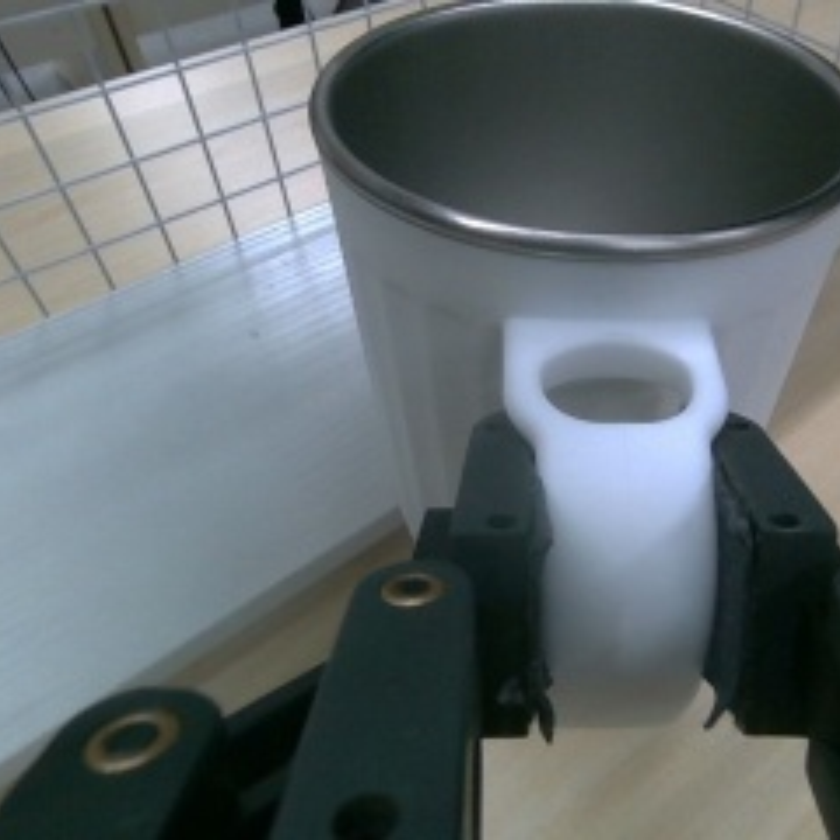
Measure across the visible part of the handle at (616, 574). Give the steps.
Actual span ≈ 4.8 cm
Endpoints: (616, 323), (616, 722)
Span in the image = 722 − 323 = 399 px
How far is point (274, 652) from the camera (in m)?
0.21
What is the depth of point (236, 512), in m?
0.23
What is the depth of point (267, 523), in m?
0.22
